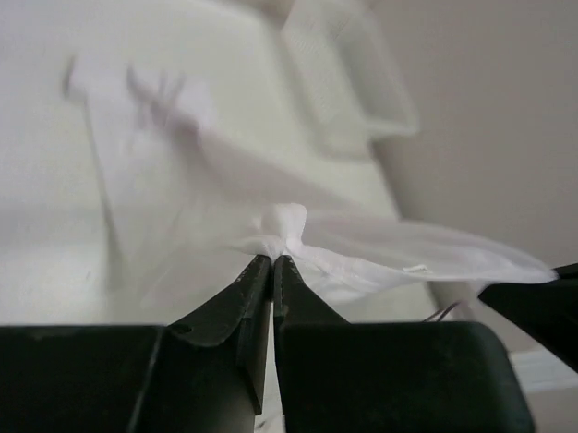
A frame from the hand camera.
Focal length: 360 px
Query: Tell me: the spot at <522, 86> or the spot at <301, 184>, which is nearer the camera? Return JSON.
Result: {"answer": "spot at <301, 184>"}
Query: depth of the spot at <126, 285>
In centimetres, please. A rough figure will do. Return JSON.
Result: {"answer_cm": 35}
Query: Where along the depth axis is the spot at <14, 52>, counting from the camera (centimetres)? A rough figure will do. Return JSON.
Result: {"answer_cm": 35}
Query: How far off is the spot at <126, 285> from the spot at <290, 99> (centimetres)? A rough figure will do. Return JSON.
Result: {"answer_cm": 40}
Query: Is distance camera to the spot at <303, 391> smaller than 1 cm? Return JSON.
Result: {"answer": false}
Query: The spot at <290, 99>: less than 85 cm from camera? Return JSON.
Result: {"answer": true}
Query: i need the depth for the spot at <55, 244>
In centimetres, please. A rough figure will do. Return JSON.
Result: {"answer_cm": 32}
